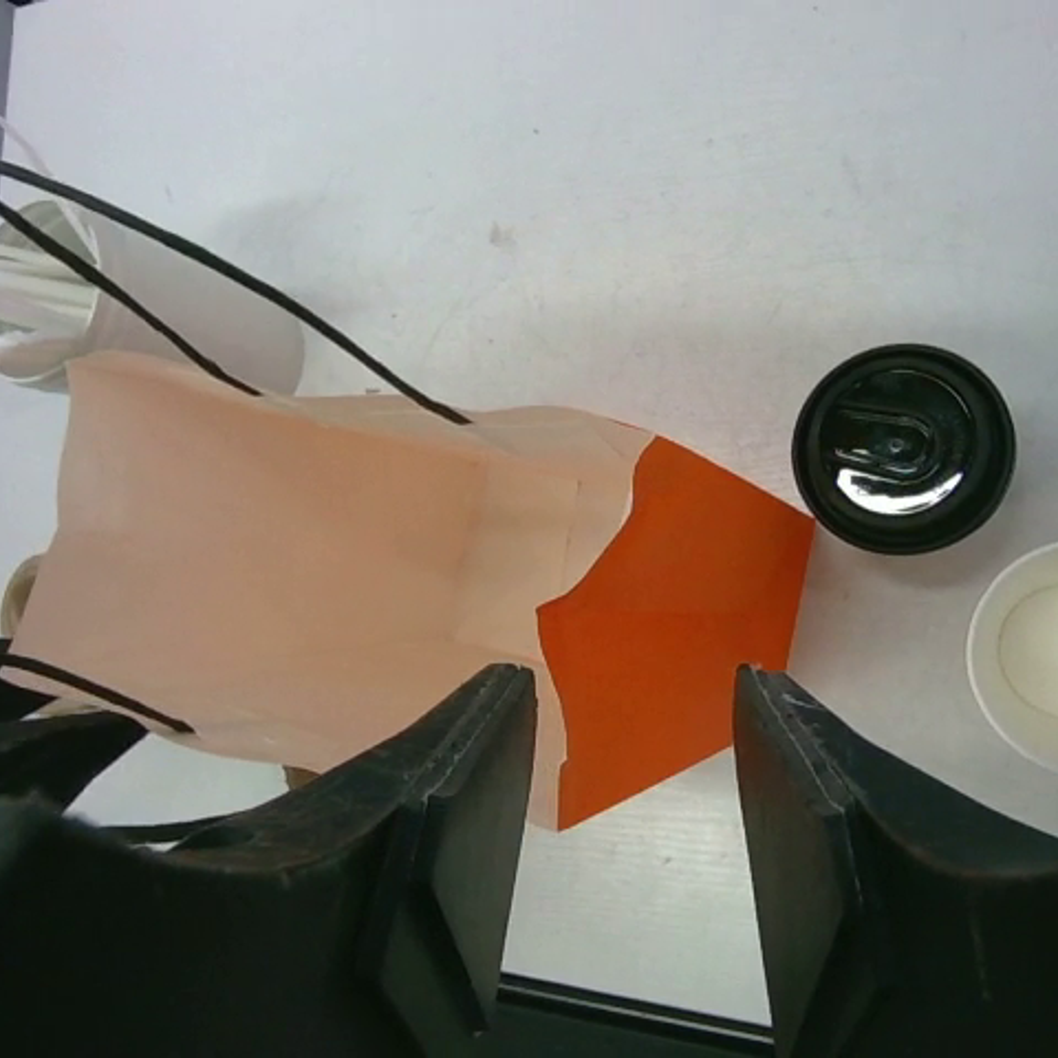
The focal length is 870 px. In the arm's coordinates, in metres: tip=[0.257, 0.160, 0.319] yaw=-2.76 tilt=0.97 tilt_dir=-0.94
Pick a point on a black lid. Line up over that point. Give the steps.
Black lid: at (907, 439)
Spot straight below the gripper: (839, 598)
Error right in the image: about 0.039 m
Error up in the image: about 0.065 m
Image right, in the arm's axes = (cos(yaw), sin(yaw)) = (cos(-2.76), sin(-2.76)) = (-0.928, -0.372)
Image up, in the arm's axes = (-sin(yaw), cos(yaw)) = (0.372, -0.928)
Move = error right * image right + error up * image up = 0.039 * (-0.928, -0.372) + 0.065 * (0.372, -0.928) = (-0.012, -0.075) m
Target = tip + move = (0.257, 0.160) + (-0.012, -0.075) = (0.245, 0.085) m
Length of the move = sqrt((-0.012)^2 + (-0.075)^2) = 0.076 m
Lined up to begin with (within 0.02 m)? 0.076 >= 0.02, so no
